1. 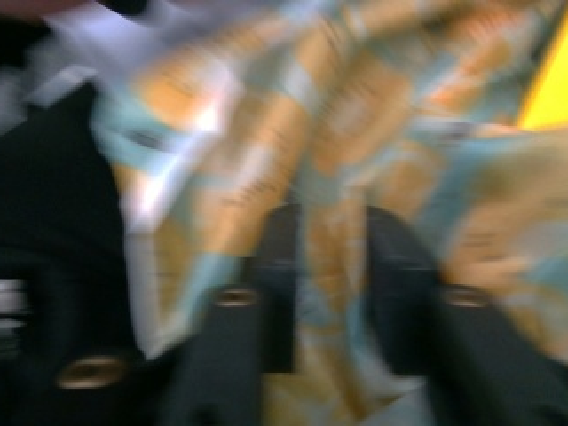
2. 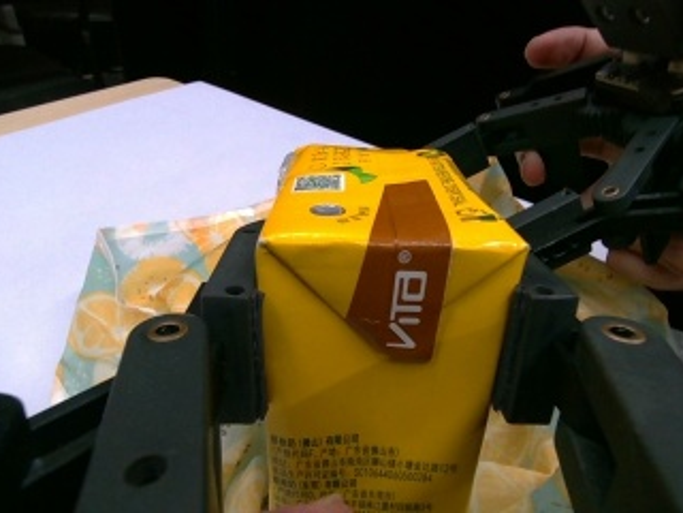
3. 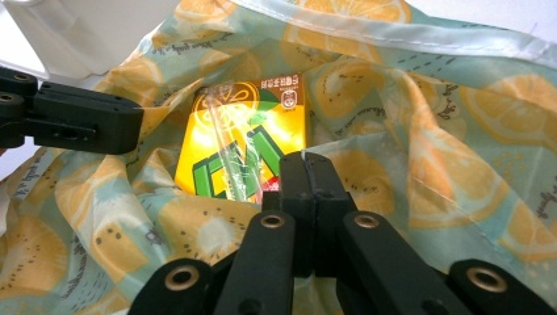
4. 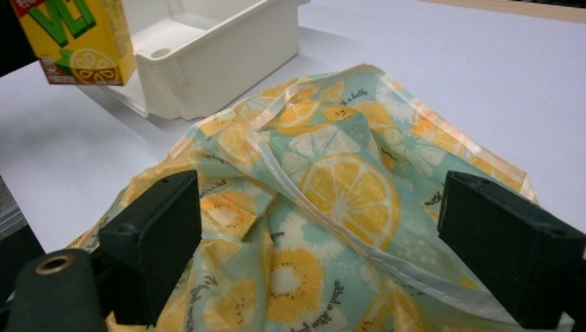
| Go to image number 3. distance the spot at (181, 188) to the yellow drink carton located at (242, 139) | 3.8 cm |
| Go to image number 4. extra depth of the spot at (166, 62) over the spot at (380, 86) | 4.3 cm |
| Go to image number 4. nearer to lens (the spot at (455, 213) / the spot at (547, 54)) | the spot at (455, 213) |
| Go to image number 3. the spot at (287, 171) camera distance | 9.4 cm |
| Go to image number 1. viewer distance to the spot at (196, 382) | 5.6 cm |
